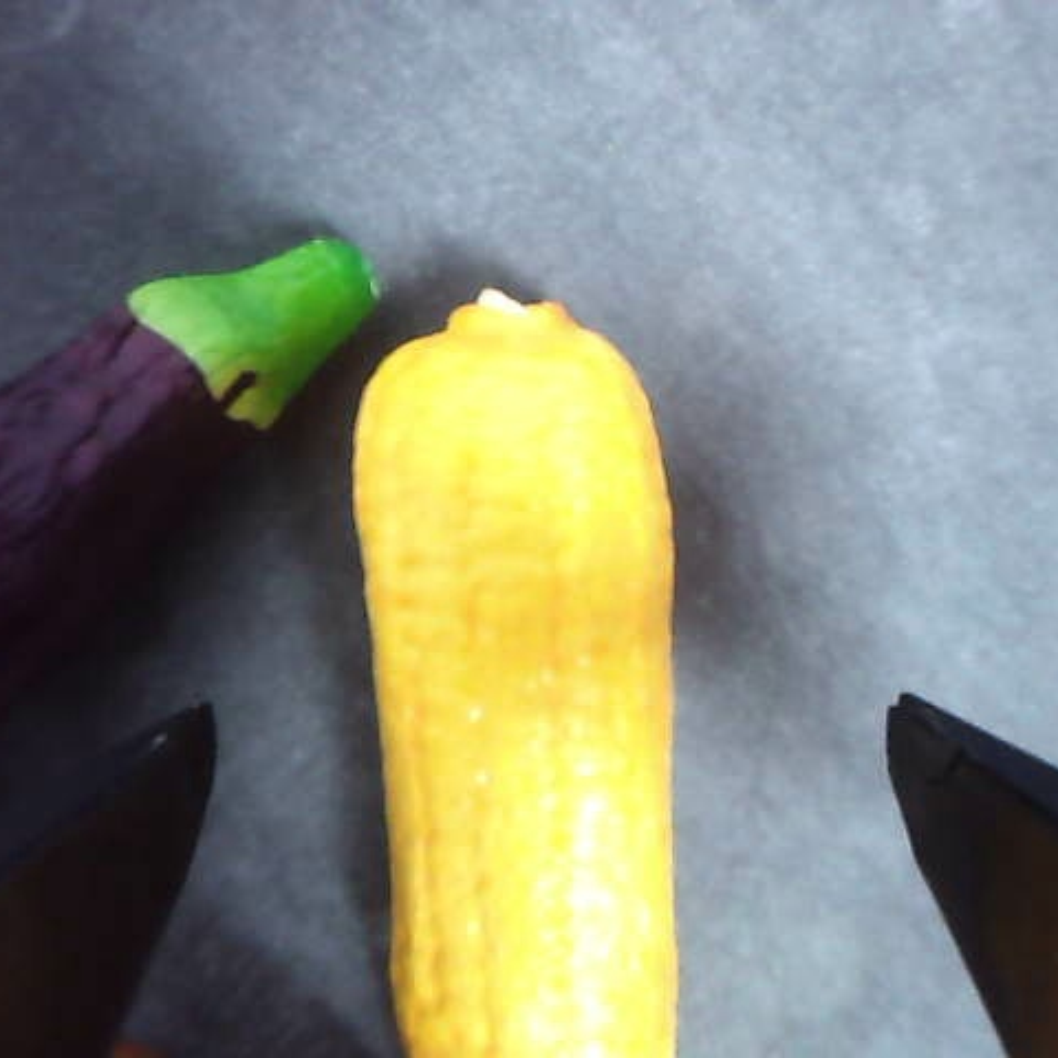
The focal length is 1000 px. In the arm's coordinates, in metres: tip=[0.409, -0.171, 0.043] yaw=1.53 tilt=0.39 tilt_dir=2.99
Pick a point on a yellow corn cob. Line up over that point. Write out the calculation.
Yellow corn cob: at (521, 684)
Spot straight below the gripper: (553, 732)
Gap right in the picture ≈ -0.004 m
Gap up in the picture ≈ 0.008 m
Picture right, in the arm's axes = (cos(yaw), sin(yaw)) = (cos(1.53), sin(1.53)) = (0.041, 0.999)
Picture up, in the arm's axes = (-sin(yaw), cos(yaw)) = (-0.999, 0.041)
Move = gap right × picture right + gap up × picture up = -0.004 × (0.041, 0.999) + 0.008 × (-0.999, 0.041) = (-0.008, -0.004) m
Goal = tip + move = (0.409, -0.171) + (-0.008, -0.004) = (0.401, -0.175) m
Length of the move = √((-0.008)² + (-0.004)²) = 0.009 m
Lined up to begin with (within 0.02 m)? 0.009 < 0.02, so yes
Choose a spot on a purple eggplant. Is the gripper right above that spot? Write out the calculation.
Purple eggplant: at (31, 510)
Spot straight below the gripper: (553, 732)
Gap right in the picture ≈ -0.069 m
Gap up in the picture ≈ 0.030 m
Picture right, in the arm's axes = (cos(yaw), sin(yaw)) = (cos(1.53), sin(1.53)) = (0.041, 0.999)
Picture up, in the arm's axes = (-sin(yaw), cos(yaw)) = (-0.999, 0.041)
Move = gap right × picture right + gap up × picture up = -0.069 × (0.041, 0.999) + 0.030 × (-0.999, 0.041) = (-0.033, -0.068) m
Goal = tip + move = (0.409, -0.171) + (-0.033, -0.068) = (0.376, -0.239) m
Length of the move = √((-0.033)² + (-0.068)²) = 0.076 m
Lined up (within 0.02 m)? 0.076 ≥ 0.02, so no
